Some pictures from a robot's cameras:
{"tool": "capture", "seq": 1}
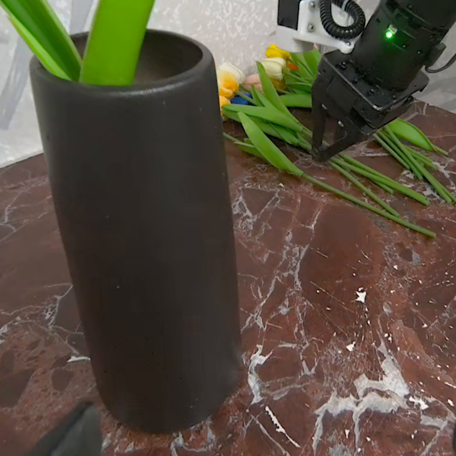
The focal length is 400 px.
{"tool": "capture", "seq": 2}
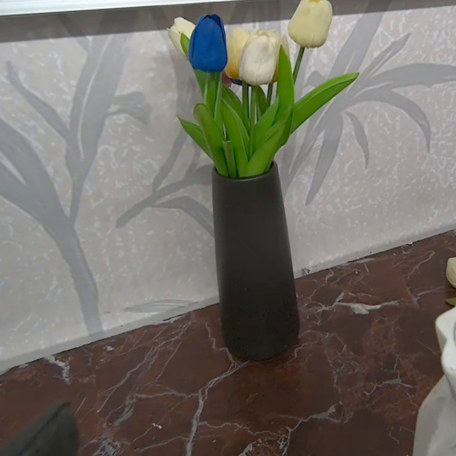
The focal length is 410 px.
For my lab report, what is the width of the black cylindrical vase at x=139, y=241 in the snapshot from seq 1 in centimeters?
7.9 cm

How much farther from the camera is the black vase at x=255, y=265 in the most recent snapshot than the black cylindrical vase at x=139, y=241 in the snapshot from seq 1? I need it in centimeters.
25.8 cm

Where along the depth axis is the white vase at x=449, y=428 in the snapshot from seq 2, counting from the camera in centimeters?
15.5 cm

